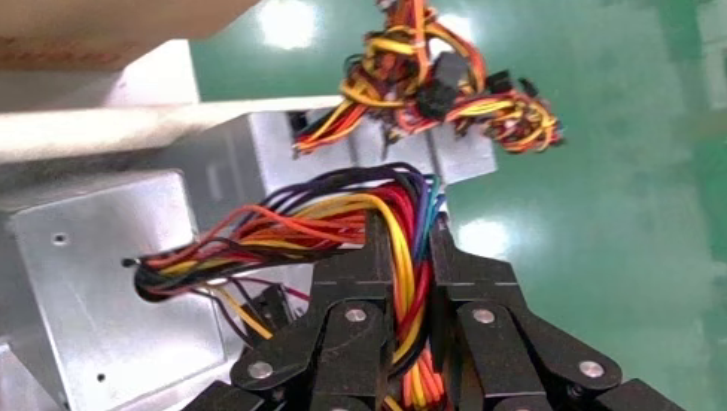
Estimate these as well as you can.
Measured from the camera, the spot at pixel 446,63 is 16.2 inches away.
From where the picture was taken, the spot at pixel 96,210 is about 13.2 inches away.
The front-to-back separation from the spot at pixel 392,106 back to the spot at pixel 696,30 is 146.2 inches.
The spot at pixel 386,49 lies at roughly 14.9 inches from the camera.
